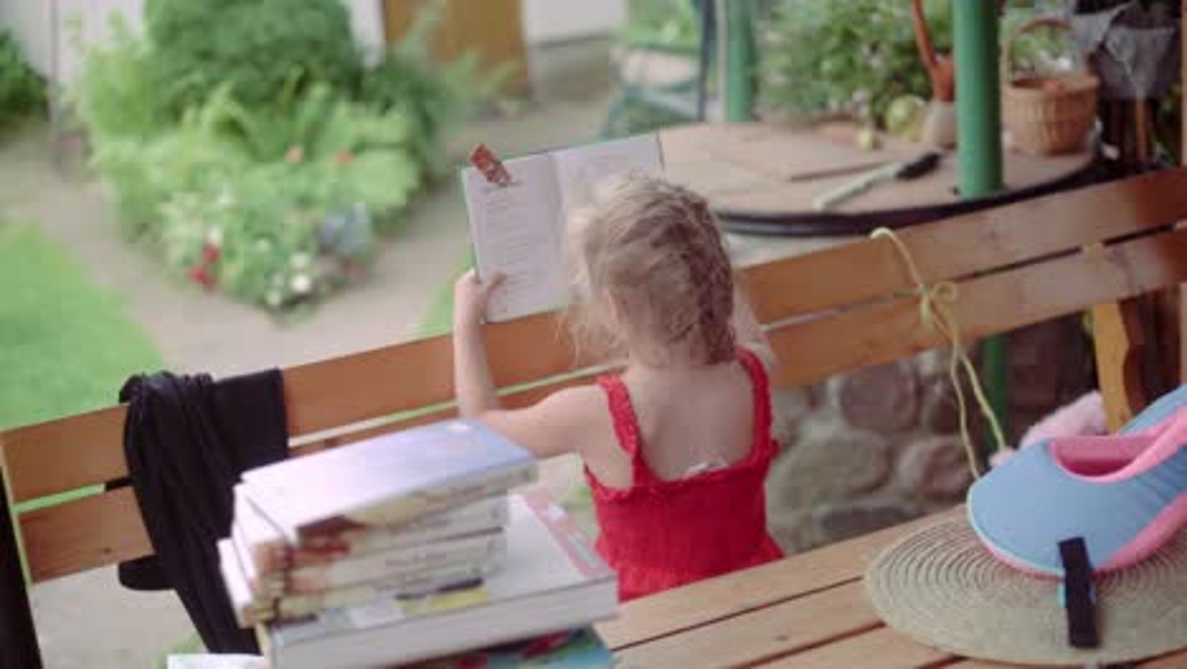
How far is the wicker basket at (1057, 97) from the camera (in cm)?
407.0
